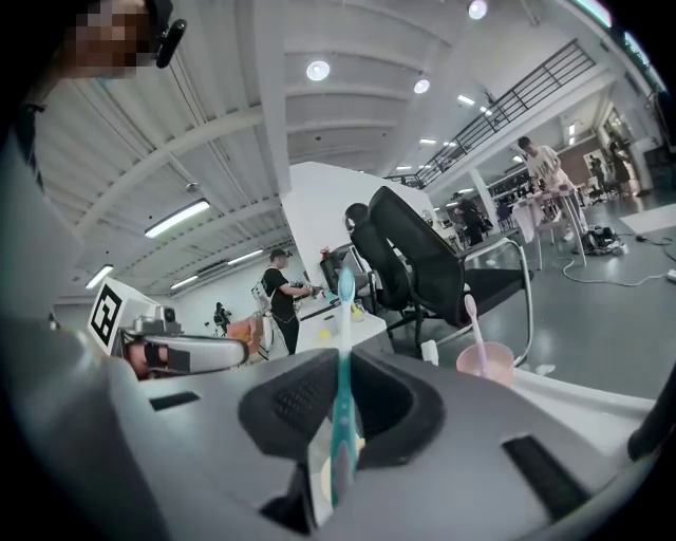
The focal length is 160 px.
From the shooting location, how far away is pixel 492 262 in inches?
77.61

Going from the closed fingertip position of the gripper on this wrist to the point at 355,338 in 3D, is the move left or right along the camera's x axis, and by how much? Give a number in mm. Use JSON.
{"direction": "right", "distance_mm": 54}

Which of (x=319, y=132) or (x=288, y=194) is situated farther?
(x=319, y=132)

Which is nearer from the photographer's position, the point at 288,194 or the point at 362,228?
the point at 362,228

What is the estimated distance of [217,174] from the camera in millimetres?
1700

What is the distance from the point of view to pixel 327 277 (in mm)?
2422

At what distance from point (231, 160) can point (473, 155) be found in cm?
633.2

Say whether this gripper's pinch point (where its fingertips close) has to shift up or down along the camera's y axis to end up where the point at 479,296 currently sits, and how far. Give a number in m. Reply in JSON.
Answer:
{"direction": "down", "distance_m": 0.058}

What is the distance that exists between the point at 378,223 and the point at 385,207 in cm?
23.1

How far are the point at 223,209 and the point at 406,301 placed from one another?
3.346m

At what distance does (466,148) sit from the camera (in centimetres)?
389.0

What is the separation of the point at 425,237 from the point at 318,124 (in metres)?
6.442

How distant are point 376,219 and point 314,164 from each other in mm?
3617

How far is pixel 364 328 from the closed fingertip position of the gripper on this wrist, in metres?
0.640

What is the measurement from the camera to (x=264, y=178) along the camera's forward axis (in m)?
2.267

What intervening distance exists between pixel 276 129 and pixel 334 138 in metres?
5.560

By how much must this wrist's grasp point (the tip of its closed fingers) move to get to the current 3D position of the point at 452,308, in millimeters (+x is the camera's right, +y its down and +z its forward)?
(409, 92, 413)

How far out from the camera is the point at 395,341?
4.191 ft

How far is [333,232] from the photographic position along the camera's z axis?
3.101 m

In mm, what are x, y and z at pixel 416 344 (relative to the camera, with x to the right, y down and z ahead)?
(520, 548, 1031)

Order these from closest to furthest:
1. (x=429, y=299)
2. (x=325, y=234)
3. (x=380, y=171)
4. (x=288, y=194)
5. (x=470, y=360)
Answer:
(x=470, y=360)
(x=429, y=299)
(x=288, y=194)
(x=325, y=234)
(x=380, y=171)

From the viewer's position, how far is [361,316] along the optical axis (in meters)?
0.780

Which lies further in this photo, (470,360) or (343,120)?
(343,120)

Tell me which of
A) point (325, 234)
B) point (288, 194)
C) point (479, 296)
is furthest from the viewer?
point (325, 234)

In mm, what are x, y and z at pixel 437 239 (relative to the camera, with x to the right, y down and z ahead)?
(321, -102, 499)

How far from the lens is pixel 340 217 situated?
3249mm

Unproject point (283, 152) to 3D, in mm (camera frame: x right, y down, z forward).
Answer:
(-747, -1430, 1638)
